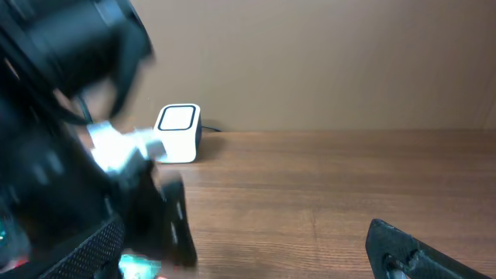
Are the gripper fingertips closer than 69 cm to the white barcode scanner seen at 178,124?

Yes.

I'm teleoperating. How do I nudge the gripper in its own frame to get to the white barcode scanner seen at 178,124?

14.0 cm left, 11.6 cm down and 40.8 cm forward.

